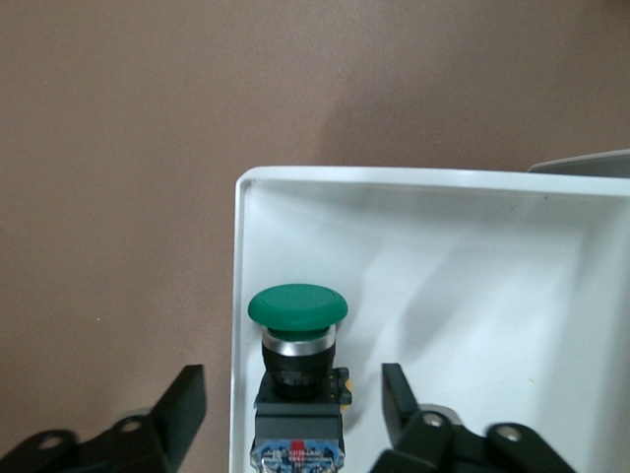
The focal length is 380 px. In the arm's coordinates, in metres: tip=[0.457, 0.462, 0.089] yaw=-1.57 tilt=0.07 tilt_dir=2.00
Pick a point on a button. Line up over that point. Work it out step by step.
Button: at (295, 359)
Where the gripper would land: (292, 376)
Gap right in the picture ~ 0.005 m
Gap up in the picture ~ 0.022 m
Picture right, in the arm's axes = (cos(yaw), sin(yaw)) = (cos(-1.57), sin(-1.57)) = (0.001, -1.000)
Picture up, in the arm's axes = (-sin(yaw), cos(yaw)) = (1.000, 0.001)
Move = gap right * picture right + gap up * picture up = 0.005 * (0.001, -1.000) + 0.022 * (1.000, 0.001) = (0.022, -0.005) m
Goal = tip + move = (0.457, 0.462) + (0.022, -0.005) = (0.479, 0.457) m
Length of the move = sqrt(0.022**2 + (-0.005)**2) = 0.023 m
Lined up to begin with (within 0.02 m)? 0.023 >= 0.02, so no
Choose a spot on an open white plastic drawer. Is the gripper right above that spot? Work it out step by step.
Open white plastic drawer: at (472, 207)
Where the gripper would land: (292, 376)
Gap right in the picture ~ 0.072 m
Gap up in the picture ~ 0.073 m
Picture right, in the arm's axes = (cos(yaw), sin(yaw)) = (cos(-1.57), sin(-1.57)) = (0.001, -1.000)
Picture up, in the arm's axes = (-sin(yaw), cos(yaw)) = (1.000, 0.001)
Move = gap right * picture right + gap up * picture up = 0.072 * (0.001, -1.000) + 0.073 * (1.000, 0.001) = (0.073, -0.072) m
Goal = tip + move = (0.457, 0.462) + (0.073, -0.072) = (0.530, 0.390) m
Length of the move = sqrt(0.073**2 + (-0.072)**2) = 0.103 m
Lined up (within 0.02 m)? 0.103 >= 0.02, so no
